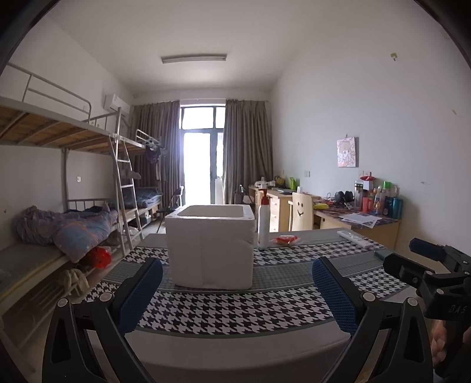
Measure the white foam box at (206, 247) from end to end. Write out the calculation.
Physical size: about 17.5 cm
Opposite edges: (167, 247), (253, 247)
Size in pixels = 253 - 167 = 86 px
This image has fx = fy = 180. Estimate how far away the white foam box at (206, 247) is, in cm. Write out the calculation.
Distance from the camera = focal length * physical size / size in pixels = 180 * 17.5 / 86 = 36.6 cm
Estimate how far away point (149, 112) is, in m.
3.545
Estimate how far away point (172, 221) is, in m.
0.341
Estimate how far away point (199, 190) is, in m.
4.178
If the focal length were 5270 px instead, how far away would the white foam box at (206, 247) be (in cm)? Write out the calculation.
Distance from the camera = focal length * physical size / size in pixels = 5270 * 17.5 / 86 = 1072.4 cm
